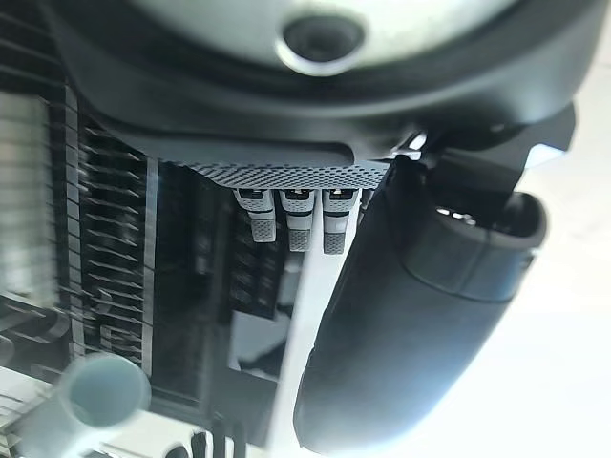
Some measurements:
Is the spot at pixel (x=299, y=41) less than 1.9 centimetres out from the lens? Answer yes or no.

no

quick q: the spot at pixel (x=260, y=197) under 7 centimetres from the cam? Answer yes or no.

no

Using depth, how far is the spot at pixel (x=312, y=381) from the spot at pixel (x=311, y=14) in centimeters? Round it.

9 centimetres

